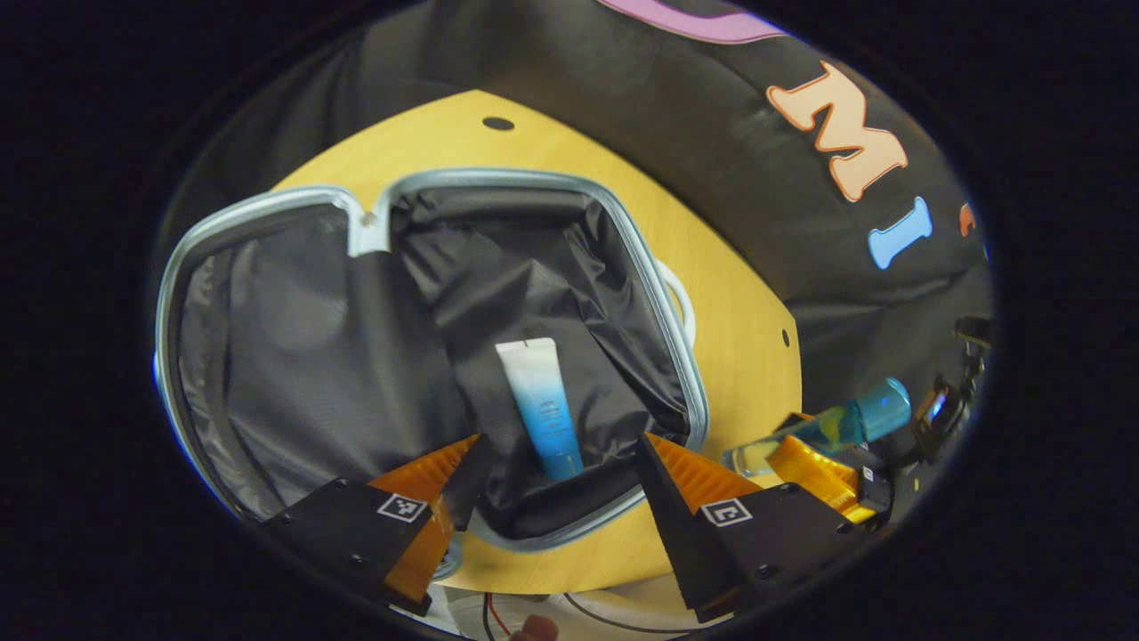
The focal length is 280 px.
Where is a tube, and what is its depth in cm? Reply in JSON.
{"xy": [528, 357], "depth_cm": 21.7}
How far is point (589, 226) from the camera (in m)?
0.286
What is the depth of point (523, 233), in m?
0.266
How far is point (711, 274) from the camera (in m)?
0.463
